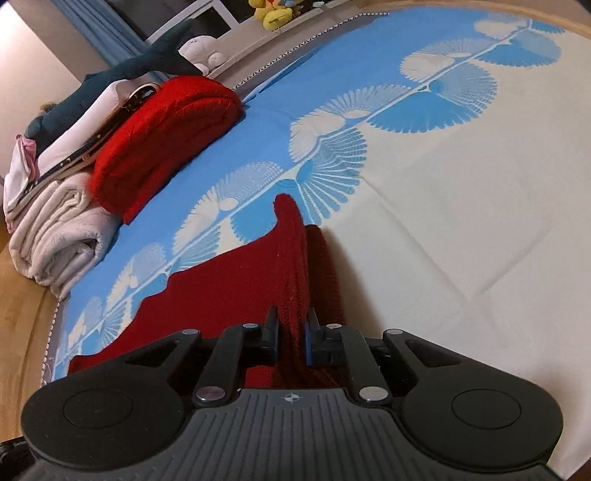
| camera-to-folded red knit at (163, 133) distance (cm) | 68.0 |
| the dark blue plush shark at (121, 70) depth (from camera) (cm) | 66.9 |
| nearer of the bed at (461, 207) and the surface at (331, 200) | bed at (461, 207) |
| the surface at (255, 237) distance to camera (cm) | 39.1 |
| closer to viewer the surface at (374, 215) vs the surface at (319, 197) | surface at (374, 215) |
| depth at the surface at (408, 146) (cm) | 32.7 |
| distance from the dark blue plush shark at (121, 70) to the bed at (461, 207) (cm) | 105.3 |
